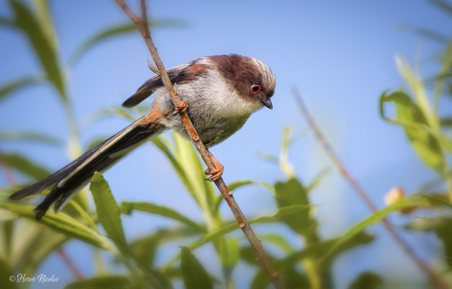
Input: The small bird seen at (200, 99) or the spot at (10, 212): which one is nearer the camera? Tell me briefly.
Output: Should be the spot at (10, 212).
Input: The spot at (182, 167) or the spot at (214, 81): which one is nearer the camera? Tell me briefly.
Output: Should be the spot at (182, 167).
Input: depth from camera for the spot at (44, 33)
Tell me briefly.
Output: I'd say 23.1 cm.
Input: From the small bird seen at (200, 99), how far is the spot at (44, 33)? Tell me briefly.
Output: About 7.9 cm, straight-line.
